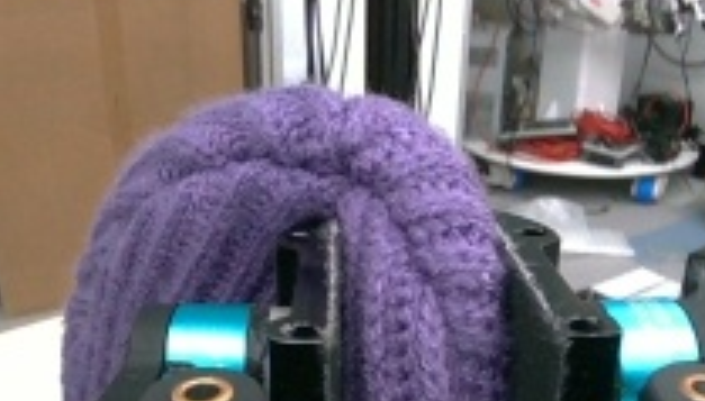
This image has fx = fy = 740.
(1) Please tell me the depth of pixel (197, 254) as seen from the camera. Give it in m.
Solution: Roughly 0.122 metres.
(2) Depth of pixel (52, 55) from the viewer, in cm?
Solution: Roughly 179.7 centimetres.
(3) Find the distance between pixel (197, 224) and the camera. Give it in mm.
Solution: Roughly 121 millimetres.
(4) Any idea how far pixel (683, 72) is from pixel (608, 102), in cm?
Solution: Roughly 51.1 centimetres.
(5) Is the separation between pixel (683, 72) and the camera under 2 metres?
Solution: No.
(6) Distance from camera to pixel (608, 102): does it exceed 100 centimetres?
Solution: Yes.
